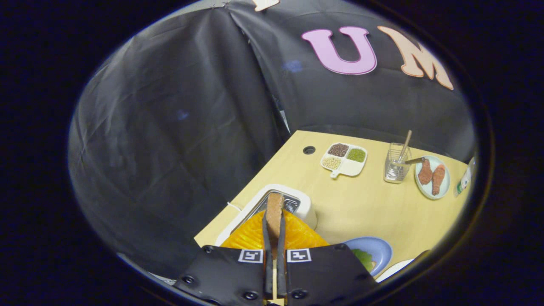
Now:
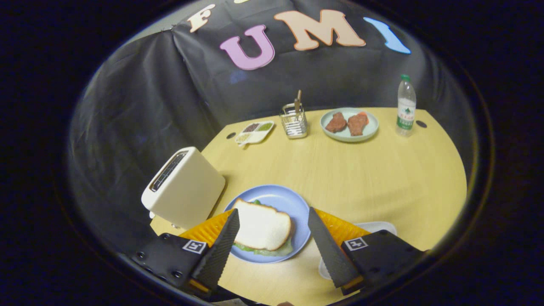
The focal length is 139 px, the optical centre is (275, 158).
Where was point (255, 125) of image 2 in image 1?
[343, 148]
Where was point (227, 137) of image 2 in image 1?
[304, 151]
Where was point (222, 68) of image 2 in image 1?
[302, 62]
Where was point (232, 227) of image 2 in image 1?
on the gripper
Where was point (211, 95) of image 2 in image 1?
[284, 91]
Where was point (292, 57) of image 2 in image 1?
[393, 76]
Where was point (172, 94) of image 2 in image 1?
[233, 80]
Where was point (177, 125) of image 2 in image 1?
[237, 122]
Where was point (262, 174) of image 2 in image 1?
[360, 222]
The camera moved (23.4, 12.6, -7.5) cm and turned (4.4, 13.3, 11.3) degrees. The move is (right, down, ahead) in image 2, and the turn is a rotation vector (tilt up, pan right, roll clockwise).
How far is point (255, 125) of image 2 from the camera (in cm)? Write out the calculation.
Match in image 1: (343, 148)
Lens distortion: too large to triangulate
Depth by eye ≈ 64.2 cm
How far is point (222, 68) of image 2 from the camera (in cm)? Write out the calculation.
Match in image 1: (302, 62)
Lens distortion: too large to triangulate
Depth by eye ≈ 60.0 cm
